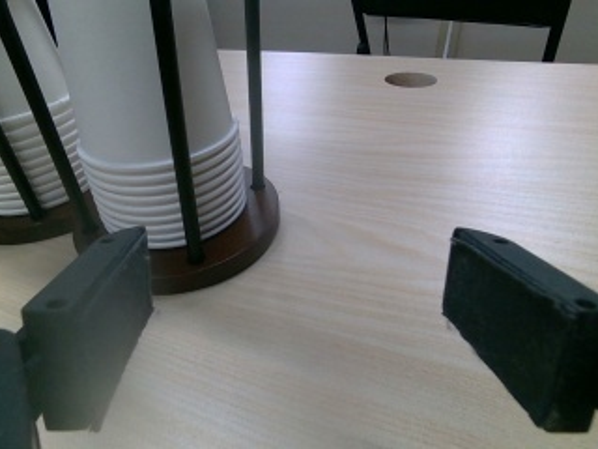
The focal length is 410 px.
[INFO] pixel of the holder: (212, 249)
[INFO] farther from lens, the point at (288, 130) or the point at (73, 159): The point at (288, 130)
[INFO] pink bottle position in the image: No pink bottle in view
